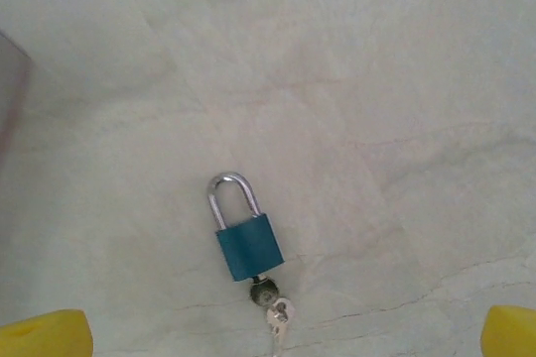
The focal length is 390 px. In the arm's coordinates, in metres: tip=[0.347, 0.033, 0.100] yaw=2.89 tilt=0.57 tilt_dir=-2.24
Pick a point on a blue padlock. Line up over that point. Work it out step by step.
Blue padlock: pixel (249, 251)
Spot straight below the gripper: (237, 272)
Error right in the picture: about 0.005 m
Error up in the picture: about 0.009 m
Picture right, in the arm's axes = (cos(yaw), sin(yaw)) = (cos(2.89), sin(2.89)) = (-0.969, 0.249)
Picture up, in the arm's axes = (-sin(yaw), cos(yaw)) = (-0.249, -0.969)
Move = error right * picture right + error up * picture up = 0.005 * (-0.969, 0.249) + 0.009 * (-0.249, -0.969) = (-0.007, -0.007) m
Target = tip + move = (0.347, 0.033) + (-0.007, -0.007) = (0.340, 0.026) m
Length of the move = sqrt((-0.007)^2 + (-0.007)^2) = 0.010 m
Already lined up (within 0.02 m)? 0.010 < 0.02, so yes
